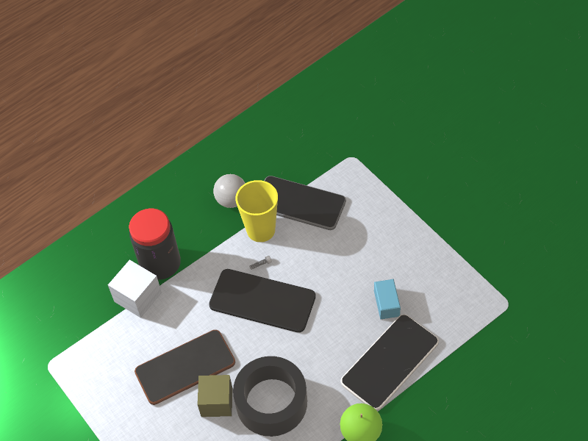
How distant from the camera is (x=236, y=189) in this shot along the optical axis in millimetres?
1744

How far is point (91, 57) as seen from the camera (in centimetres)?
314.4

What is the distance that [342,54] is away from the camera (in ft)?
6.442

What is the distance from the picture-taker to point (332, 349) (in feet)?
5.347

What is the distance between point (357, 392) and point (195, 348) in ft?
0.852

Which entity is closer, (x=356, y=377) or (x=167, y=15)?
(x=356, y=377)

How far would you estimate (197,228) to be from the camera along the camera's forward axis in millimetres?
1765

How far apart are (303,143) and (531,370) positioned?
0.563 m

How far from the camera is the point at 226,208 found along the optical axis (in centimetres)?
178.5

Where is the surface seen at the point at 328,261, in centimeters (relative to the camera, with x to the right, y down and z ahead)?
(5.7, 6.7, 171.7)

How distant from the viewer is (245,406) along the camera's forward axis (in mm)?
1532

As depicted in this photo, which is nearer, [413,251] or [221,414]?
[221,414]

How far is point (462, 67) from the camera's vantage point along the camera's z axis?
6.341 feet

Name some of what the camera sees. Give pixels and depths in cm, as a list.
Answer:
- phone (262, 300): 167.4 cm
- cup (257, 203): 173.3 cm

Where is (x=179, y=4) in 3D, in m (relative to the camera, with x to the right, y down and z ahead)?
(-0.353, -0.669, 3.250)

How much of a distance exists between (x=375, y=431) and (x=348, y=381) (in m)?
0.108

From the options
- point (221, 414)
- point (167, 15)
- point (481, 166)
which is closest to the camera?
point (221, 414)

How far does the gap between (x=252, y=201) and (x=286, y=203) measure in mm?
73
